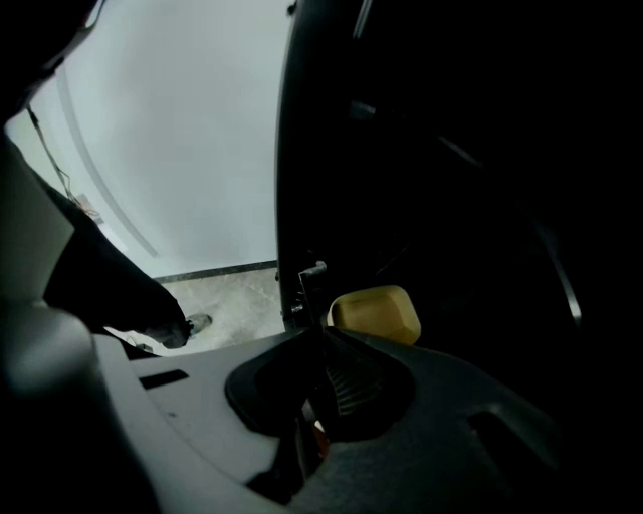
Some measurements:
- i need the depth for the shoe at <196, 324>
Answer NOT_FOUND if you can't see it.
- Roughly 0.628 meters.
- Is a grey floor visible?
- Yep.
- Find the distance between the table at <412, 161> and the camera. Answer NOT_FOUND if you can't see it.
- NOT_FOUND
